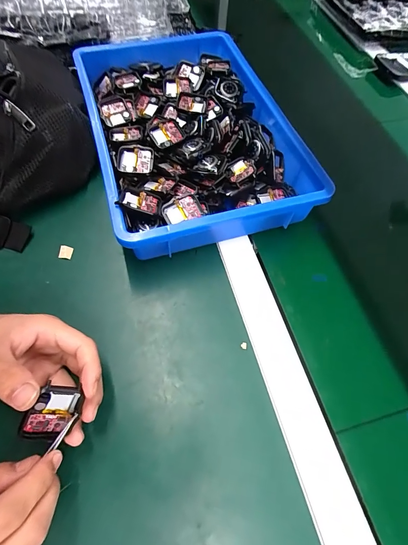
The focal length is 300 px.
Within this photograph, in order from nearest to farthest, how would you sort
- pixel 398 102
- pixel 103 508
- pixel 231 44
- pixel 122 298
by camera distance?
1. pixel 103 508
2. pixel 122 298
3. pixel 231 44
4. pixel 398 102

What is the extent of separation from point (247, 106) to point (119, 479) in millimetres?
491

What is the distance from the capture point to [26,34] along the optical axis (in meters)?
0.460

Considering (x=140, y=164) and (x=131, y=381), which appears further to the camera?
(x=140, y=164)

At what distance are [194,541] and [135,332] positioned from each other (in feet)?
0.601

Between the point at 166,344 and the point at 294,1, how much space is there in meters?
1.170

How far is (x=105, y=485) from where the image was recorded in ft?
0.838

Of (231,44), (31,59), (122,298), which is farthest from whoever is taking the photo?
(231,44)

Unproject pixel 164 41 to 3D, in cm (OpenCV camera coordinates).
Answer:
(-6.5, -38.1, 50.2)

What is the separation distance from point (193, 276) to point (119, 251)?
95 millimetres

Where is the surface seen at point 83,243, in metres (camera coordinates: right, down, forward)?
(-0.146, -0.035, 0.369)

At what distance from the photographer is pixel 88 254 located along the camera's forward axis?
0.363 metres

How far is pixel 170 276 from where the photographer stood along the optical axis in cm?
35.4

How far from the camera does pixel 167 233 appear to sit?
306 millimetres

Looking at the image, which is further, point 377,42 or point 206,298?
point 377,42

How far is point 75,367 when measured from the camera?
275mm

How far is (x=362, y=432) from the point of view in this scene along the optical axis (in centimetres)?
28.4

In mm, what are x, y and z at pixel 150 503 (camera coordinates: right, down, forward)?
(-45, 193, 252)

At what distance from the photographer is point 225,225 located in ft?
1.099

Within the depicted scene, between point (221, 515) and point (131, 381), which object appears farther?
point (131, 381)

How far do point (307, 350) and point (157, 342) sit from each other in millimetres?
159

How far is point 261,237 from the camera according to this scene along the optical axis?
385 mm

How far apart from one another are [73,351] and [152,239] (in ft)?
0.415
